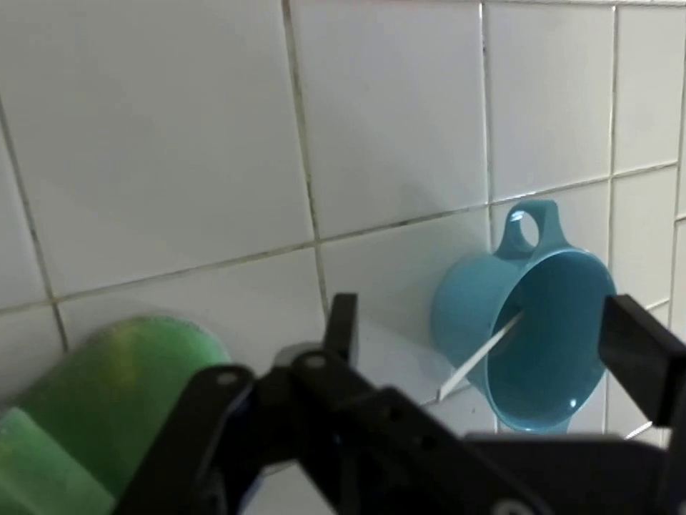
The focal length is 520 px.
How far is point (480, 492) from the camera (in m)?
0.07
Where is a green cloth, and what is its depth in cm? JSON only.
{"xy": [48, 462], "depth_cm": 18.1}
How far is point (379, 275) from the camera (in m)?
0.28
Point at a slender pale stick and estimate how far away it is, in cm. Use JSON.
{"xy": [489, 344], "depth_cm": 24.4}
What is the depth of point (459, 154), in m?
0.29
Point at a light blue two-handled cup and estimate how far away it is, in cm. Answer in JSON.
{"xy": [537, 374], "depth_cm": 30.8}
